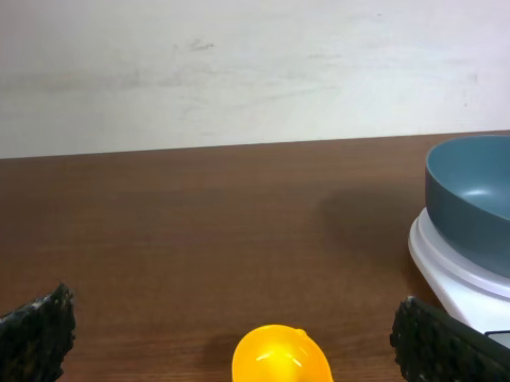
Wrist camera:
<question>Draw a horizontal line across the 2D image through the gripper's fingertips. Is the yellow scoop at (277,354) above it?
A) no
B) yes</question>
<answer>A)</answer>
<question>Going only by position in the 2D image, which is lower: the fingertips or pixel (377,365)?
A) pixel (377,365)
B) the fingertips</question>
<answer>A)</answer>
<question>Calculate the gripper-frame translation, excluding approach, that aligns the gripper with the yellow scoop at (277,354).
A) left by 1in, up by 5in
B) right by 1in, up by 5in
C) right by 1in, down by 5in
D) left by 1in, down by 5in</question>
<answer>C)</answer>
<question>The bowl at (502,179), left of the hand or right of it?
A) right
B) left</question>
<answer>A)</answer>
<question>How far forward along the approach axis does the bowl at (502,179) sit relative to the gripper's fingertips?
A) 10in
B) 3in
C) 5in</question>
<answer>A)</answer>
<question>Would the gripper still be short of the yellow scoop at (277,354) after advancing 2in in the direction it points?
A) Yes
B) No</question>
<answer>A)</answer>
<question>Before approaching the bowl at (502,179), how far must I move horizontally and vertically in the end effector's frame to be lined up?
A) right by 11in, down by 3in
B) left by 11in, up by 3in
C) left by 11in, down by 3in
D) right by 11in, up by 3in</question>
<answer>A)</answer>
